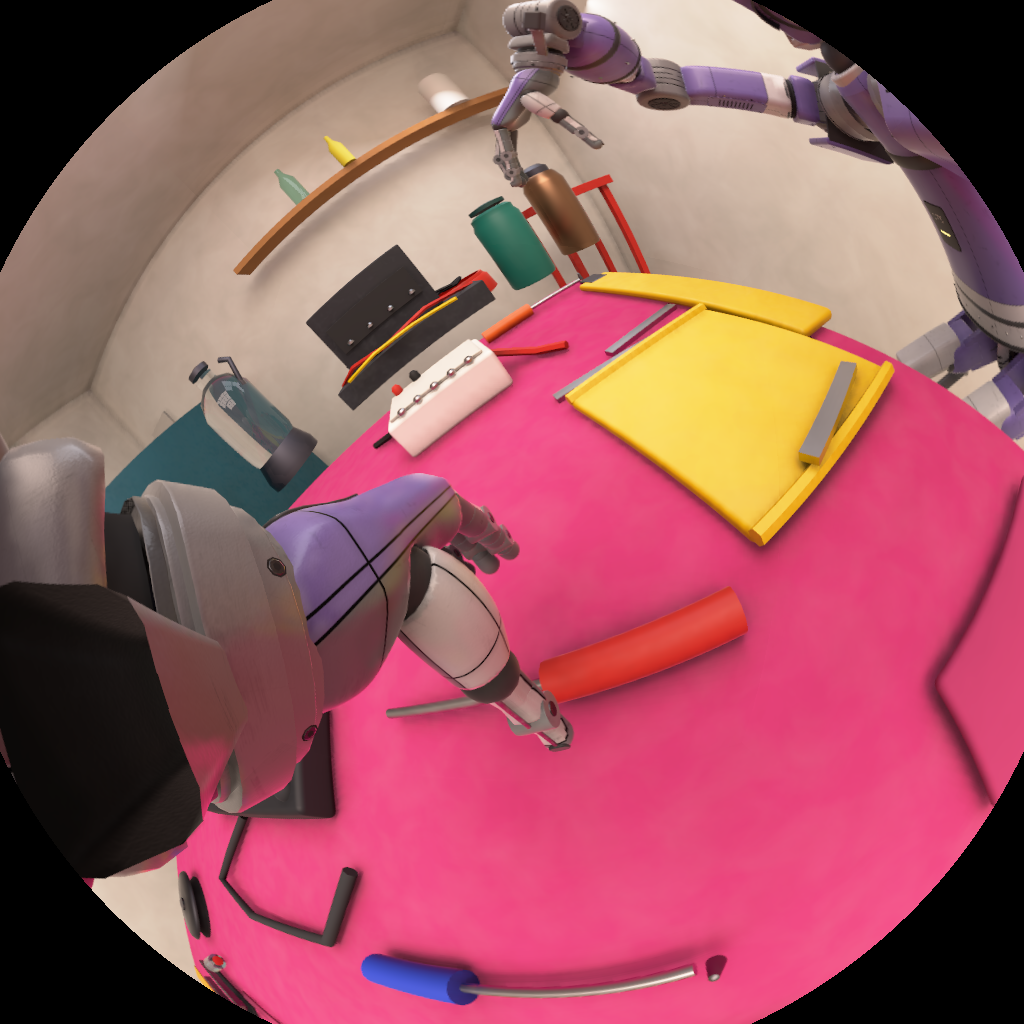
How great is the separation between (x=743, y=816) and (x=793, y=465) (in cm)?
23.8

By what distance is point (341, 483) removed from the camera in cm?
76.2

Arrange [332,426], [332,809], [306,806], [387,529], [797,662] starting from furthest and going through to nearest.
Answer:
1. [332,426]
2. [332,809]
3. [306,806]
4. [797,662]
5. [387,529]

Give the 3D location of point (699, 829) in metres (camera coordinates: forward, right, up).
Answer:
(0.110, 0.105, -0.178)

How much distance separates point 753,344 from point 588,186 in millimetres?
1682

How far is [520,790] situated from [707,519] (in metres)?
0.240

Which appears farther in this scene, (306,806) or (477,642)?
(306,806)

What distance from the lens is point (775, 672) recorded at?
0.471 feet

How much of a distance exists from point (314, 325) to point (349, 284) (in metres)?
0.225

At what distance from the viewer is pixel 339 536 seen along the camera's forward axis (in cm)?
6.6

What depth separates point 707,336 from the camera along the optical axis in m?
0.333

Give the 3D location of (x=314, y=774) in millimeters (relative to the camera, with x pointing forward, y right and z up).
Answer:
(235, -204, -271)

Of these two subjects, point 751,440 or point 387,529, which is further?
point 751,440

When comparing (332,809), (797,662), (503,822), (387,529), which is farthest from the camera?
(332,809)

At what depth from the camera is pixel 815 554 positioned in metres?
0.164

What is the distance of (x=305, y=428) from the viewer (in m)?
2.373

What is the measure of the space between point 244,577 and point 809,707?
0.804 ft

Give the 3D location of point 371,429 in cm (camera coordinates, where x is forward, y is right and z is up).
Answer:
(90.0, -40.2, 23.6)

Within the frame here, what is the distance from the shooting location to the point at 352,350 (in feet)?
4.036

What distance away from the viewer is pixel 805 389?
0.216 m

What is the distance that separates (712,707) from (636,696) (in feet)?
0.165

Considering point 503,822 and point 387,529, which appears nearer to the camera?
point 387,529

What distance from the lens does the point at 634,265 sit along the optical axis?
2.154 m
